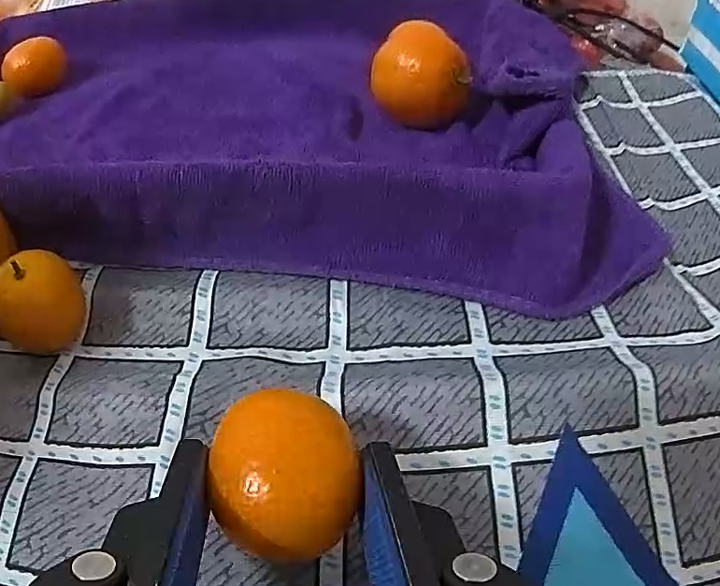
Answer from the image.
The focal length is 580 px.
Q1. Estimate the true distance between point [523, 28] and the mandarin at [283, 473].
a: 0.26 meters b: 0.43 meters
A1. a

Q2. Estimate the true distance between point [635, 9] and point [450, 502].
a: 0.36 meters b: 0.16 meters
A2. a

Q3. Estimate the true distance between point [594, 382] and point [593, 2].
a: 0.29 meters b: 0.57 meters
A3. a

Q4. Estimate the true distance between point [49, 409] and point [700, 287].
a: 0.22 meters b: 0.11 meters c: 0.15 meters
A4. a

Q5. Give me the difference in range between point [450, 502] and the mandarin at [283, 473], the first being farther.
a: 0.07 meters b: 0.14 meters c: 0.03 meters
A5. c

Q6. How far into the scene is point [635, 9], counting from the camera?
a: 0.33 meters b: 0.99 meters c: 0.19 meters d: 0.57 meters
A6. a

